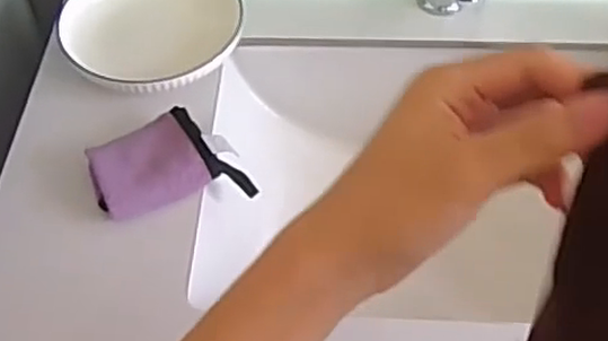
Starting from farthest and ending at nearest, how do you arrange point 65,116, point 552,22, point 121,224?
point 552,22
point 65,116
point 121,224

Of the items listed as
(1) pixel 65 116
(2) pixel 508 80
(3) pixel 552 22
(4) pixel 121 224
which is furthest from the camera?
(3) pixel 552 22

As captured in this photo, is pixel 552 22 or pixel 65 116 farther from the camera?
pixel 552 22

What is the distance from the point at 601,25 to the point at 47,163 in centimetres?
56.2

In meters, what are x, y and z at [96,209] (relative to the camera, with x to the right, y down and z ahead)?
(-0.172, 0.032, 0.605)

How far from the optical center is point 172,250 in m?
0.608

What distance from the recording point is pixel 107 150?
63.0cm

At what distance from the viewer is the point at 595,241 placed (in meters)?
0.299

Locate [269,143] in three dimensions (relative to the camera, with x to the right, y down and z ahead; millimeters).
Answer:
(-35, -26, 727)

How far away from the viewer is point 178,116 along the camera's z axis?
0.650 m

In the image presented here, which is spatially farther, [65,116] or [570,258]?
[65,116]

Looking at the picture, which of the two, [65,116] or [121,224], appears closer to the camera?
[121,224]

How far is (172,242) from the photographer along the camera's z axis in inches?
23.99

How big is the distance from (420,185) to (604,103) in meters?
0.072

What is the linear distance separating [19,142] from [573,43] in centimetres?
55.5

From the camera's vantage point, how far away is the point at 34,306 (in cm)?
56.2

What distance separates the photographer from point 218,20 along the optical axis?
0.709 m

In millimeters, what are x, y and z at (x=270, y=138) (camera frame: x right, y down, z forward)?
(-34, -32, 734)

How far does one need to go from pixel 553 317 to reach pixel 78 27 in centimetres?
52.1

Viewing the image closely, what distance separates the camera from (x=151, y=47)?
0.692 m

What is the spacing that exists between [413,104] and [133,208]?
36.7cm

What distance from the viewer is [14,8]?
31.30 inches

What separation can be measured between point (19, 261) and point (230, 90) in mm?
268
